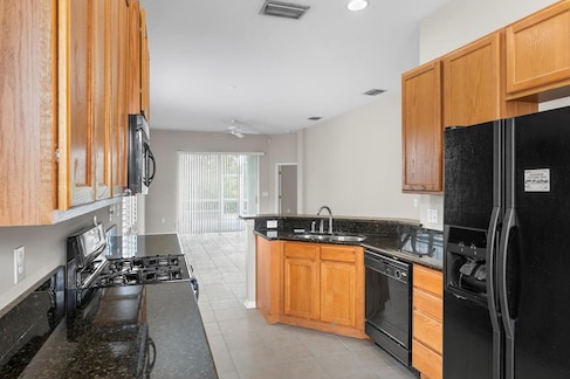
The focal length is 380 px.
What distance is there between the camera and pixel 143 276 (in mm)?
2112

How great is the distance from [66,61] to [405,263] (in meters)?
2.68

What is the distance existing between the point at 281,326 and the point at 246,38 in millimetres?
2885

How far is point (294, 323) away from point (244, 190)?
7.29 metres

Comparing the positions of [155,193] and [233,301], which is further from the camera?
[155,193]

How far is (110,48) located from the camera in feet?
3.95

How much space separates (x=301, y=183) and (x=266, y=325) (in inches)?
250

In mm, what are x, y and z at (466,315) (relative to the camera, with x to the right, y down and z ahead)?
(936, 651, 1963)

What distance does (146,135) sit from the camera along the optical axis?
74.8 inches

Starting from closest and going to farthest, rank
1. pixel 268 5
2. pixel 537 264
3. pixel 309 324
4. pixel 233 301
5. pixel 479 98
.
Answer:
pixel 537 264 → pixel 479 98 → pixel 268 5 → pixel 309 324 → pixel 233 301

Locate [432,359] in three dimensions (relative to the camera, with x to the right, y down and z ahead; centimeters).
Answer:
(102, 118, 263)

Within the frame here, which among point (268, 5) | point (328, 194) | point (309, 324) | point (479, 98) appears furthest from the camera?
point (328, 194)

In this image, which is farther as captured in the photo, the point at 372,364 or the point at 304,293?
the point at 304,293

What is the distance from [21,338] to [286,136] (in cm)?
974

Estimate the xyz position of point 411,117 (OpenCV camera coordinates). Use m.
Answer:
(1.00, -0.57, 3.03)

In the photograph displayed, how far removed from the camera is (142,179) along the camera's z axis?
171 centimetres

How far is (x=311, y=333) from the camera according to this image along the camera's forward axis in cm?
368

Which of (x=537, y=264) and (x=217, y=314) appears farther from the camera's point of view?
(x=217, y=314)

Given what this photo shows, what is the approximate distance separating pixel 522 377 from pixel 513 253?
1.76 feet

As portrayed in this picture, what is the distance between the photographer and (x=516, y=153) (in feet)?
5.53

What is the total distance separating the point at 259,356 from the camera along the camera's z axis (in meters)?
3.18

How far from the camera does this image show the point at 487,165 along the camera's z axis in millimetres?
1833

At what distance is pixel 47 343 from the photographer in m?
1.22
